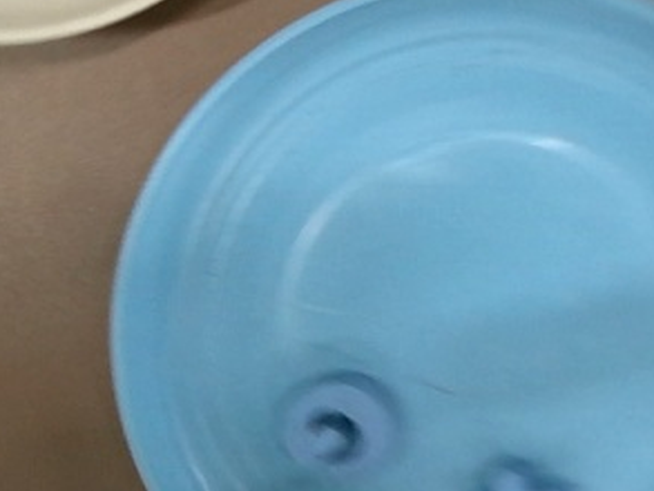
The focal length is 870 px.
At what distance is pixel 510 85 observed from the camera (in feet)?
0.72

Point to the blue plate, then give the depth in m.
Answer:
(597, 135), 0.219 m

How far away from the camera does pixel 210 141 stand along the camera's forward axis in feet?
0.73

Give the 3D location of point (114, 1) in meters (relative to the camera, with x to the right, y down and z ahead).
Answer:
(-0.051, -0.059, 0.216)

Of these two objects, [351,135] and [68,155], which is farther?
[68,155]

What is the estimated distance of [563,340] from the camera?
0.23m

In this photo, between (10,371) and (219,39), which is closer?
(219,39)

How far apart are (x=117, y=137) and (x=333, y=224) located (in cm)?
6.6

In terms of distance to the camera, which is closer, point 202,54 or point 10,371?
point 202,54

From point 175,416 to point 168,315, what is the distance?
28 millimetres

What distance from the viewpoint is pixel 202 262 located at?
0.24 meters

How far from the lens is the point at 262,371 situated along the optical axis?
24.8 cm

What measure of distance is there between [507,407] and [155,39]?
141 millimetres

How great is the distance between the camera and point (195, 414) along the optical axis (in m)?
0.24

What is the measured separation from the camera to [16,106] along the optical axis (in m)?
0.25

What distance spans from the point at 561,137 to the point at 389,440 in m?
0.10

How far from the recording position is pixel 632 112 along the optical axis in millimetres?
215

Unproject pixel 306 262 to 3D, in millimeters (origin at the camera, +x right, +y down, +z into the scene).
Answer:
(-5, 5, 241)
